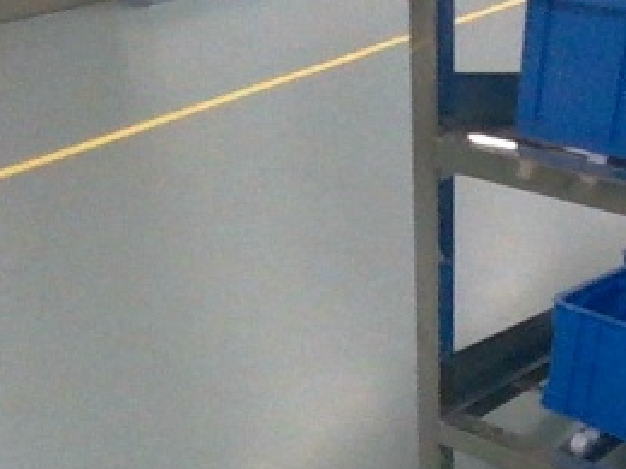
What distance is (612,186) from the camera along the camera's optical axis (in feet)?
3.388

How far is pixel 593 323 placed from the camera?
1268 millimetres

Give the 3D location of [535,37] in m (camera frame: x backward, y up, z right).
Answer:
(-1.119, 0.228, 0.256)

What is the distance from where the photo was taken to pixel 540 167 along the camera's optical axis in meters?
1.090

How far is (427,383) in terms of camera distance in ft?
4.417

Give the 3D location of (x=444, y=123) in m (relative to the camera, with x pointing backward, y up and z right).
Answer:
(-1.180, 0.133, 0.158)

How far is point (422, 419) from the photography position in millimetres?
1380

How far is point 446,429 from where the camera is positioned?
4.430 feet

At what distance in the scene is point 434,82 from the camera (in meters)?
1.153

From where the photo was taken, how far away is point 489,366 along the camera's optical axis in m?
1.448

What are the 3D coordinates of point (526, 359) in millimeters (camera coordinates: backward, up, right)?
(-1515, -199, 337)

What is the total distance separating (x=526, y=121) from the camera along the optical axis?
115.6 centimetres
